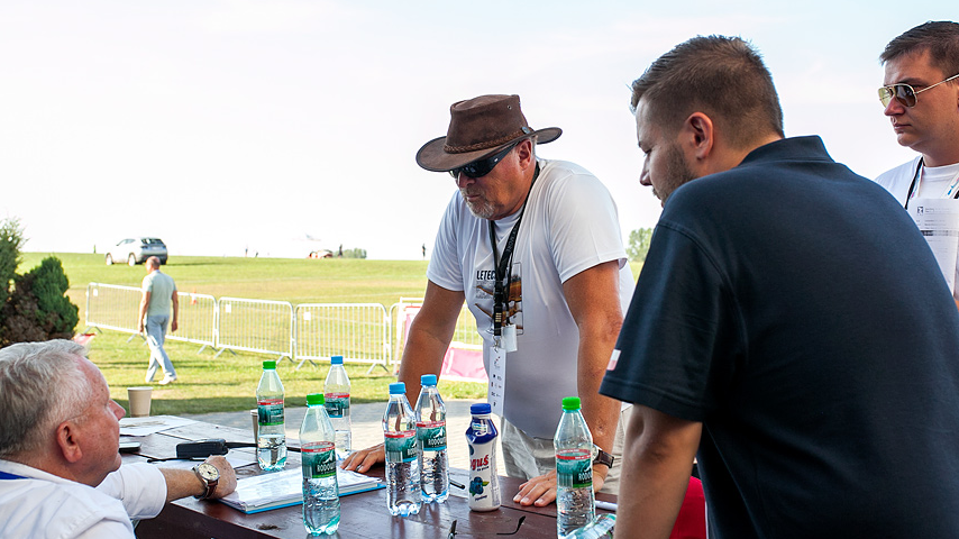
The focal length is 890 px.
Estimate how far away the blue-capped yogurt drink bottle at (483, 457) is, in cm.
272.5
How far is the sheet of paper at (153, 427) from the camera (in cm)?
455.1
